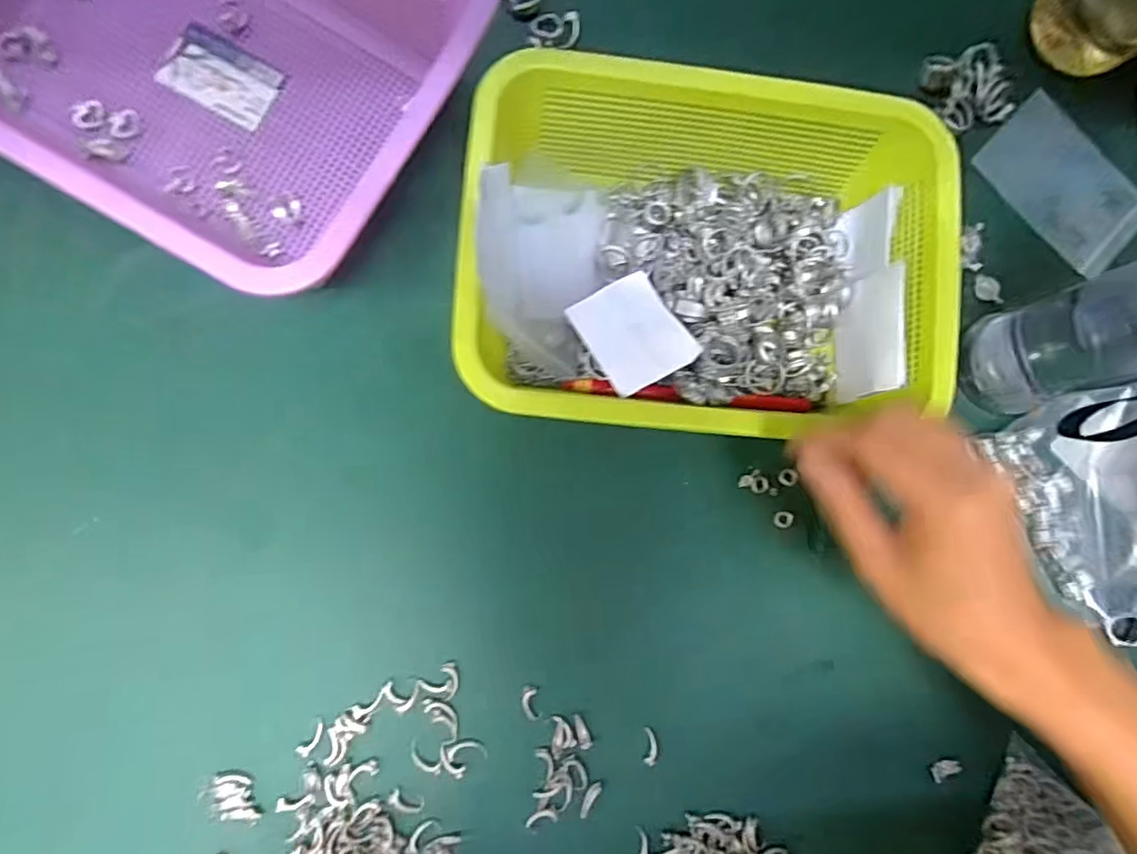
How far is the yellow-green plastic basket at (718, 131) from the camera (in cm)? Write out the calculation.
Edge pixels: (456, 242), (961, 242)
Physical size ≈ 29.6 cm
Apparent size = 961 - 456 = 505 px
Focal length ≈ 570 px
Distance from the camera = focal length · physical size / apparent size = 570 · 29.6 / 505 = 33.4 cm
